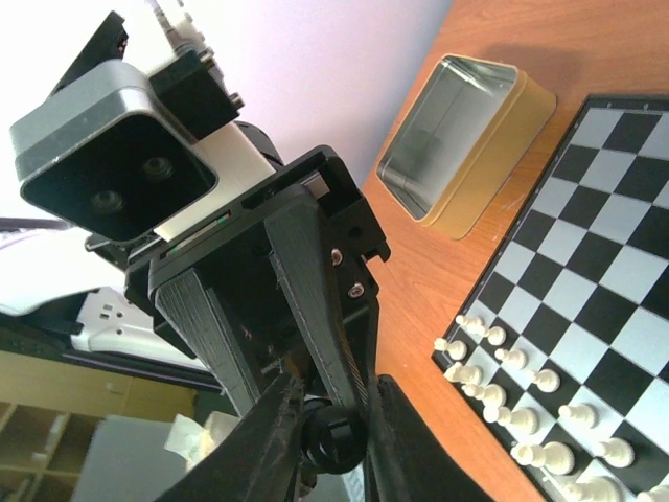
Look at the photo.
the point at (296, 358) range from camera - 16.8cm.
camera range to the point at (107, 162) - 10.7cm.
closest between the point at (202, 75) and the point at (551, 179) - The point at (202, 75).
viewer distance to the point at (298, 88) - 73.2cm.
